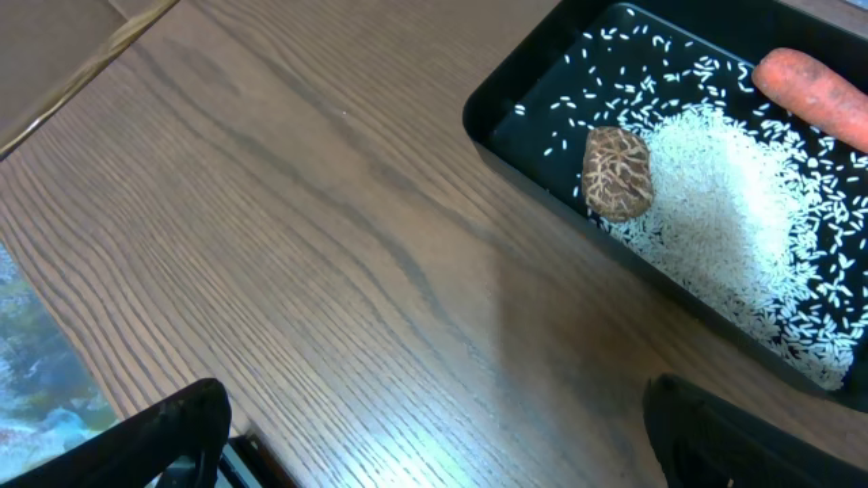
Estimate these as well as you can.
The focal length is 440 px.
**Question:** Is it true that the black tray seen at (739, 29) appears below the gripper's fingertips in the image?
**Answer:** No.

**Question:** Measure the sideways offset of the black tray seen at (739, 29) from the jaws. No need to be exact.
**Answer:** For the black tray seen at (739, 29): 0.20 meters to the right.

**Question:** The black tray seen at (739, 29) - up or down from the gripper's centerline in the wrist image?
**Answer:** Up.

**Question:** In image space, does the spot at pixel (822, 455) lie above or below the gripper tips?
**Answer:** The spot at pixel (822, 455) appears below the gripper tips in the camera image.

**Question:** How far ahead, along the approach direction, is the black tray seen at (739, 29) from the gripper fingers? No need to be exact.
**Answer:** 0.25 meters ahead.

